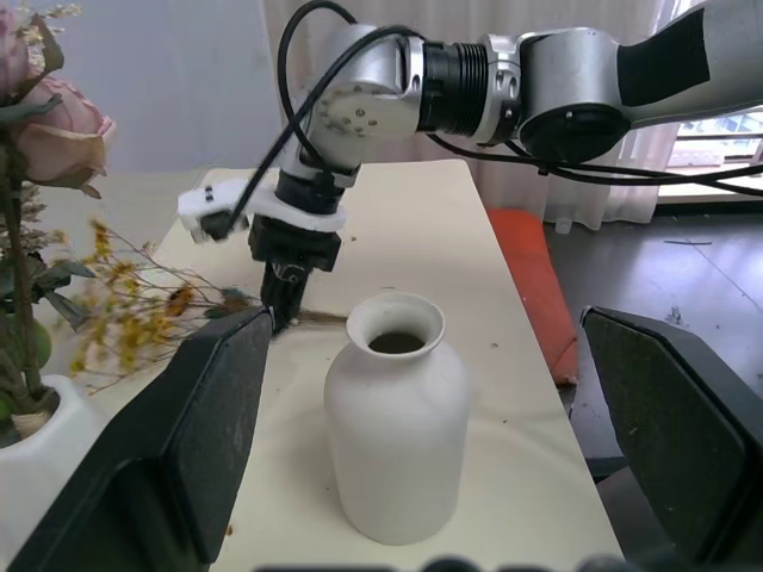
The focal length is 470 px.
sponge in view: no
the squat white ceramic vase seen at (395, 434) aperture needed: 7.0 centimeters
